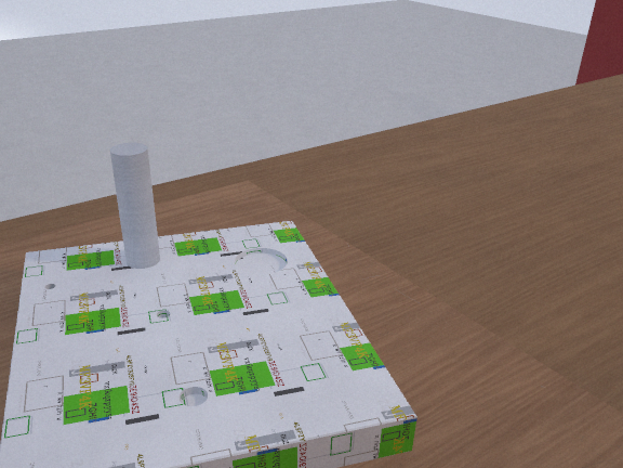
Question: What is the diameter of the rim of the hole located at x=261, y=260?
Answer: ~1.0 inches

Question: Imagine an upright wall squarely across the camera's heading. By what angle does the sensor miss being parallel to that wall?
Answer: ~28°

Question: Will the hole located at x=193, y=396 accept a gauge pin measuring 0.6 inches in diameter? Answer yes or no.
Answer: no

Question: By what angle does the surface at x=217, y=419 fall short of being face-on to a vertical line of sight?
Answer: ~0°

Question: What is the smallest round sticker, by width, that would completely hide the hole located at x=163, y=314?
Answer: ~0.2 inches

